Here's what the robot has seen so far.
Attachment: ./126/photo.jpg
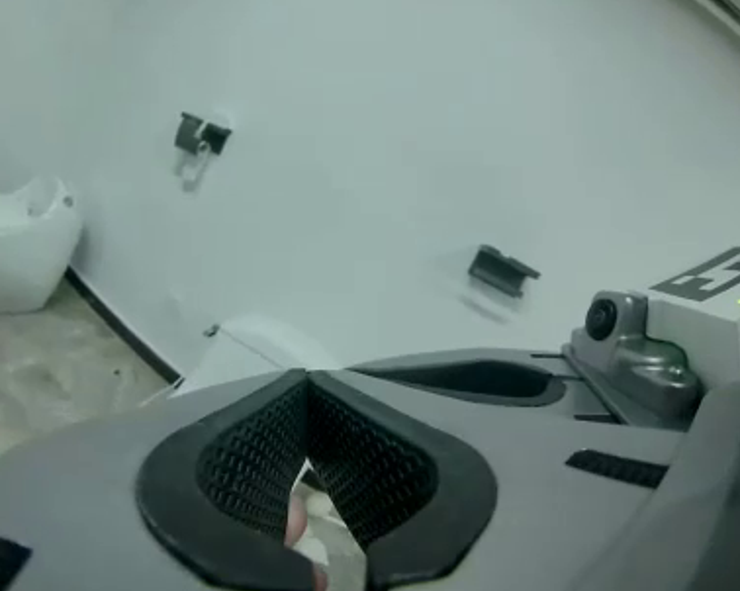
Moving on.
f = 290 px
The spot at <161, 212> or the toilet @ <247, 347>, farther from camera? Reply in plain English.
Of the spot at <161, 212> and the toilet @ <247, 347>, the one farther from the camera is the spot at <161, 212>.

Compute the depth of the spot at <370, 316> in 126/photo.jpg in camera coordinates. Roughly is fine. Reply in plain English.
The spot at <370, 316> in 126/photo.jpg has a depth from the camera of 97 centimetres.

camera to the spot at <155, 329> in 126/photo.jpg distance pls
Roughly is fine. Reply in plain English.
The estimated depth of the spot at <155, 329> in 126/photo.jpg from the camera is 110 centimetres.

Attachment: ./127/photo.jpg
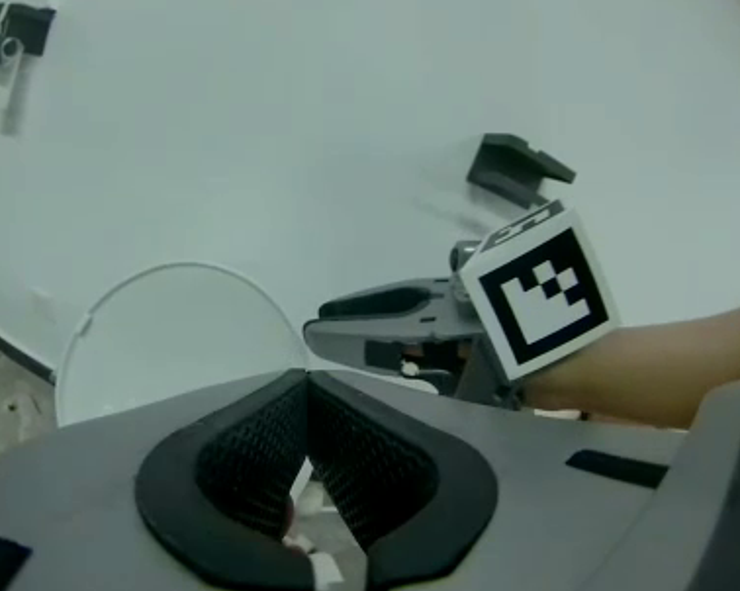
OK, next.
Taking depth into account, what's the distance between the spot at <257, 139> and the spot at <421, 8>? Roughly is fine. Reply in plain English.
Measured point to point, the spot at <257, 139> and the spot at <421, 8> are 39 centimetres apart.

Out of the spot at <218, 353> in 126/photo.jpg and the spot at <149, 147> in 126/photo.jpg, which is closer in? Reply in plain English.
In the depth comparison of the spot at <218, 353> in 126/photo.jpg and the spot at <149, 147> in 126/photo.jpg, the closer one is the spot at <218, 353> in 126/photo.jpg.

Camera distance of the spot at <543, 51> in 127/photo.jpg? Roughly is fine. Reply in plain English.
Relative to the camera, the spot at <543, 51> in 127/photo.jpg sits at a depth of 44 centimetres.

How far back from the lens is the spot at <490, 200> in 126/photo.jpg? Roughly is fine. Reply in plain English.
The spot at <490, 200> in 126/photo.jpg is at a depth of 86 centimetres.

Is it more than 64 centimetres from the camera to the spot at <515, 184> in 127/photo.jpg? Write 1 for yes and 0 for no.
0

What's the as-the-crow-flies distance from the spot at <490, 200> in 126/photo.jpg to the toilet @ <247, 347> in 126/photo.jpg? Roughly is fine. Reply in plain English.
Straight-line distance, the spot at <490, 200> in 126/photo.jpg to the toilet @ <247, 347> in 126/photo.jpg: 80 centimetres.

